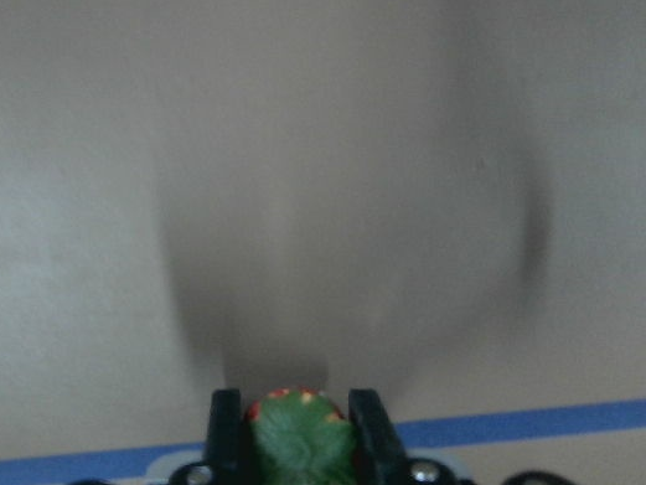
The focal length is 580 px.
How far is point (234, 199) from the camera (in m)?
0.14
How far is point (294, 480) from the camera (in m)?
0.13
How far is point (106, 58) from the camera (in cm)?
13.2
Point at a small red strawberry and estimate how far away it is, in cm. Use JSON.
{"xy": [303, 439], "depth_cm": 13.5}
